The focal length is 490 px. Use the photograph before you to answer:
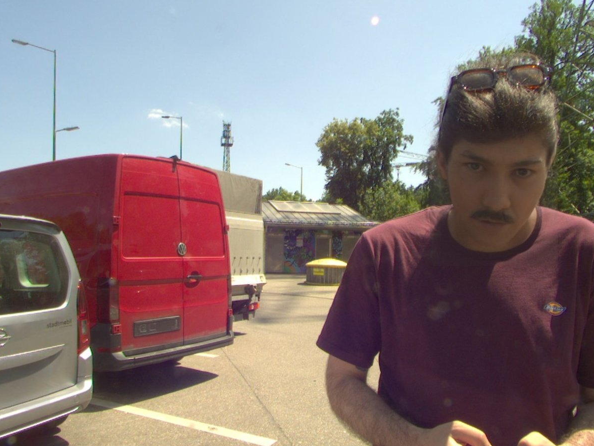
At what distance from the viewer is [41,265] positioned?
11.5ft

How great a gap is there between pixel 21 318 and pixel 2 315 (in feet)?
0.42

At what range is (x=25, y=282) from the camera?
4.09 m

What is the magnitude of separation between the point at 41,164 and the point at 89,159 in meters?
0.92

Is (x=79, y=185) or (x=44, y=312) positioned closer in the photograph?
(x=44, y=312)

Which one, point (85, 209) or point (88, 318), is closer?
point (88, 318)

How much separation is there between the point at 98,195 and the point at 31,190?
1283mm

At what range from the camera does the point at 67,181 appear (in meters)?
5.20

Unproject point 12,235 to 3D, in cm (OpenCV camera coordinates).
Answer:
(-215, 8, 335)

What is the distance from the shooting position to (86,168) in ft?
16.6

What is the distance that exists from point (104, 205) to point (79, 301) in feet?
4.20

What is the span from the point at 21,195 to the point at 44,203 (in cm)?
54

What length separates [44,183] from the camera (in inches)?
213

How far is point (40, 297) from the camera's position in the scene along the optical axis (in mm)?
3375

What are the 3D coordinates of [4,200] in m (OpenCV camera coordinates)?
(-3.82, -0.27, 5.81)

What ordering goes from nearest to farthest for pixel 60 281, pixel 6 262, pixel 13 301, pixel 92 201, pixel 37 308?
pixel 13 301, pixel 37 308, pixel 60 281, pixel 6 262, pixel 92 201

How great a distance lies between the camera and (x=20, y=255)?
11.2 ft

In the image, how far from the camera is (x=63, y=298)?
3605 millimetres

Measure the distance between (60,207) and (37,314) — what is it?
213 cm

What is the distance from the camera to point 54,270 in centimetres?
370

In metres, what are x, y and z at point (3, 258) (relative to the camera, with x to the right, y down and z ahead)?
(-2.50, 0.27, 3.77)

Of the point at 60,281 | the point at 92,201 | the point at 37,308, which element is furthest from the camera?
the point at 92,201

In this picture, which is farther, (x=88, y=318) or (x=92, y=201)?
(x=92, y=201)
